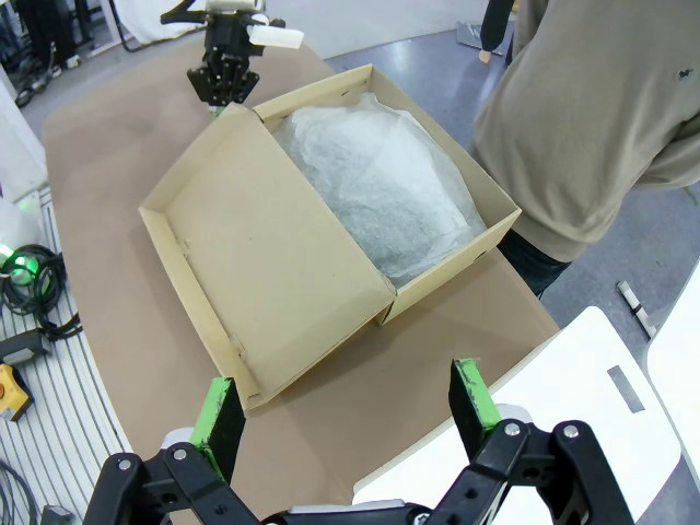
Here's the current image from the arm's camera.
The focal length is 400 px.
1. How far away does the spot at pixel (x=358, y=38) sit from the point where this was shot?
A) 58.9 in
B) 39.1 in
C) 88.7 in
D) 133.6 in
C)
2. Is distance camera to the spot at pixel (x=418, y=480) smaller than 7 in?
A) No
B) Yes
A)
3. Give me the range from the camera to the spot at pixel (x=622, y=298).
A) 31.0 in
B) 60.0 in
B)
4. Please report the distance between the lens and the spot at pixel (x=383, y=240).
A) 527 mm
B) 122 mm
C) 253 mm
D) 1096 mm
A)
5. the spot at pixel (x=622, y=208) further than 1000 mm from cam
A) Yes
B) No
A)
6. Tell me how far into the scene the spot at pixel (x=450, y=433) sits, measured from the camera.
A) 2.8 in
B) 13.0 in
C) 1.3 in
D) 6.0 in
B)
